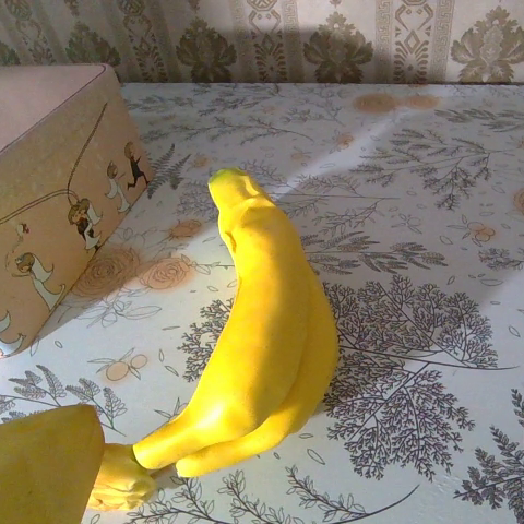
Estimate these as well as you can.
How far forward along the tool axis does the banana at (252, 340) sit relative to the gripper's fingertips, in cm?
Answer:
5.1
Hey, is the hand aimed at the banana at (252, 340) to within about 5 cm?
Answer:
yes
